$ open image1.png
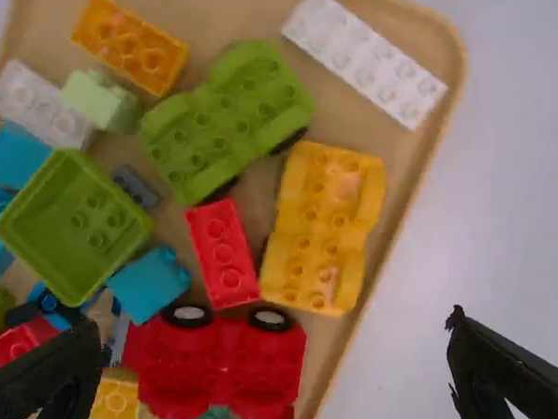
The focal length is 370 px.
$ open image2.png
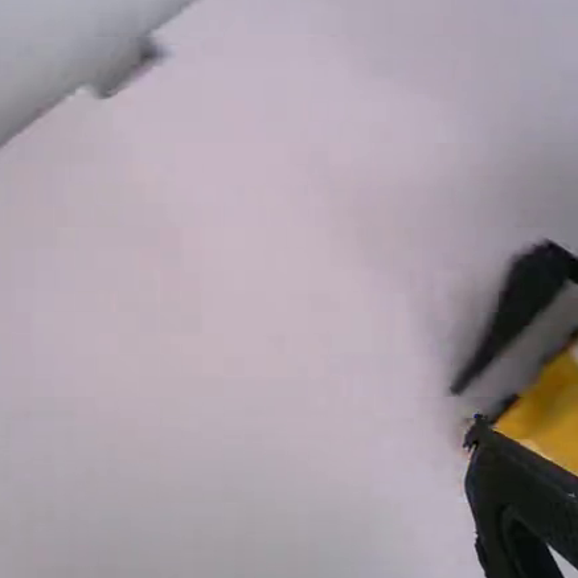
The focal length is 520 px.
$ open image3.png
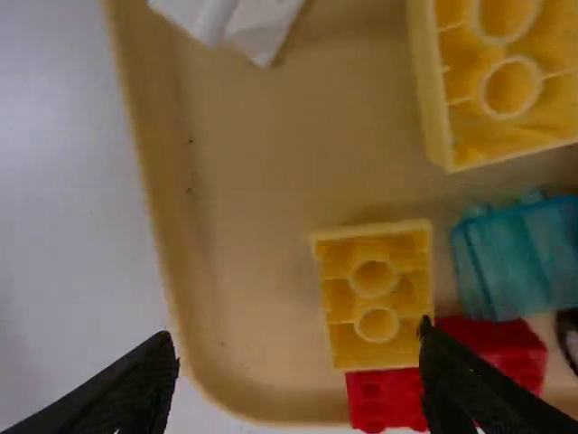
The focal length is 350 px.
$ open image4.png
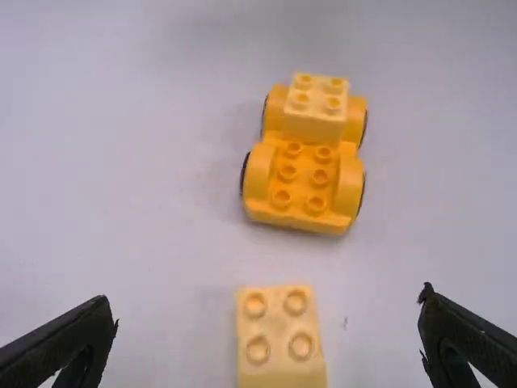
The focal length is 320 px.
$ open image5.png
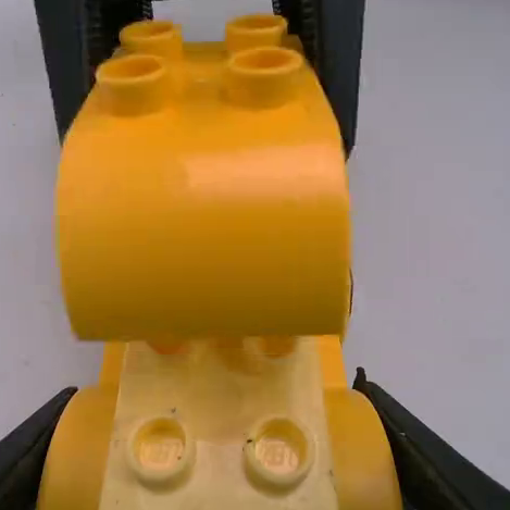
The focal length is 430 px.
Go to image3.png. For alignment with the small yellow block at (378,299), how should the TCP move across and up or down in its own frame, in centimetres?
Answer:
2.4 to the right / 0.5 up
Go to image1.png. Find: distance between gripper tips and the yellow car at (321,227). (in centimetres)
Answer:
11.8
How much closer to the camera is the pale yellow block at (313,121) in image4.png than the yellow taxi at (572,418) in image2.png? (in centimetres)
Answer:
5.6
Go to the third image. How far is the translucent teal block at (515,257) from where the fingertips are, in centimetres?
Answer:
7.0
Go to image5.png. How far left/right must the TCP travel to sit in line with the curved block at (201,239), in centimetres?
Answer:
0.2 to the left
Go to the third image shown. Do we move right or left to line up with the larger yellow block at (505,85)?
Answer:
right
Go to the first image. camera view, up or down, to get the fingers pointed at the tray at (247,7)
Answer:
up
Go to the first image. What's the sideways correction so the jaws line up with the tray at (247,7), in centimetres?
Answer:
1.6 to the left
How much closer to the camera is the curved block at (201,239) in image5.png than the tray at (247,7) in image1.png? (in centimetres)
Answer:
17.2
